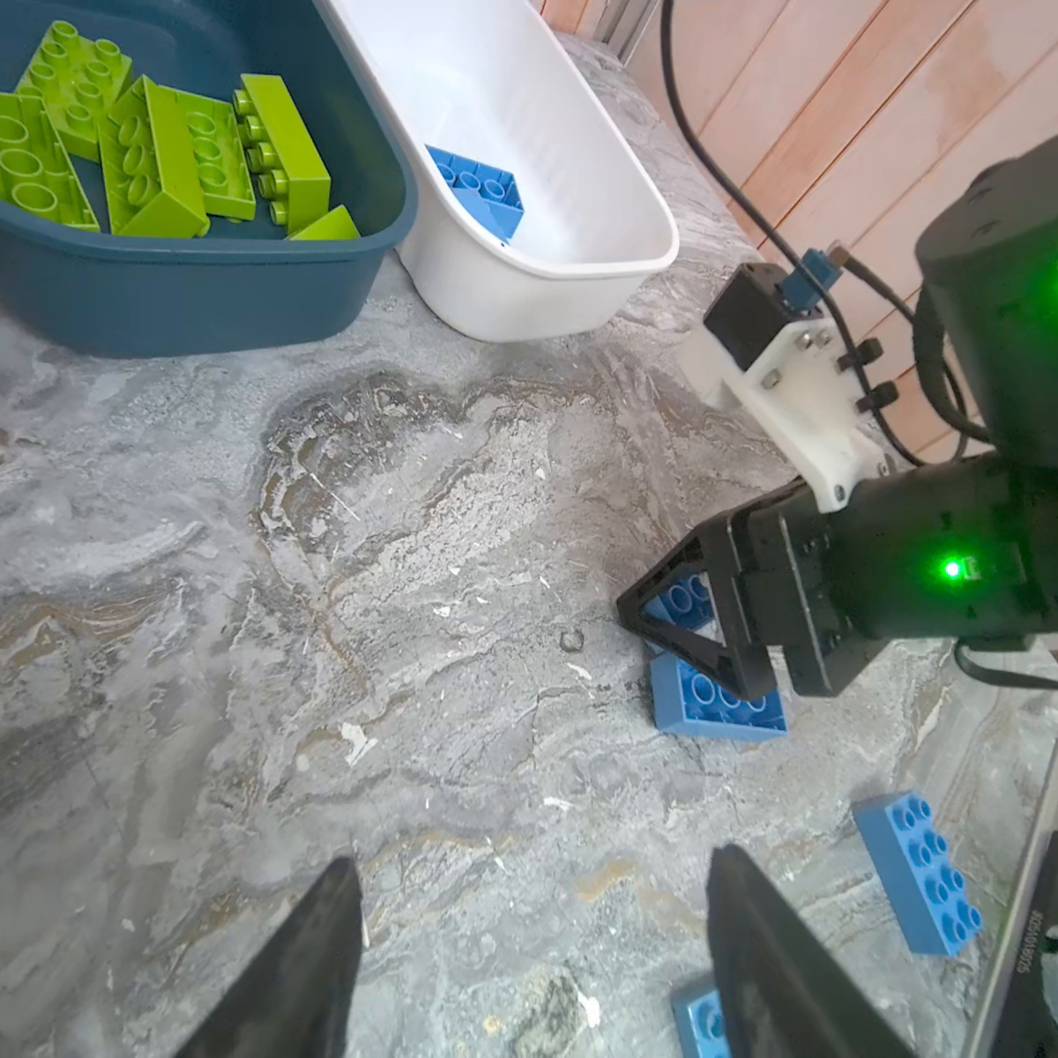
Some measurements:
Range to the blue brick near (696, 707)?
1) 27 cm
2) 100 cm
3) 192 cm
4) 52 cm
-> 1
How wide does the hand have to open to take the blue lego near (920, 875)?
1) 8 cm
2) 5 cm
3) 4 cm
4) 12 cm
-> 3
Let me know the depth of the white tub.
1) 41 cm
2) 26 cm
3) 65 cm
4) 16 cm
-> 1
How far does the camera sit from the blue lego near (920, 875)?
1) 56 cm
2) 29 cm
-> 2
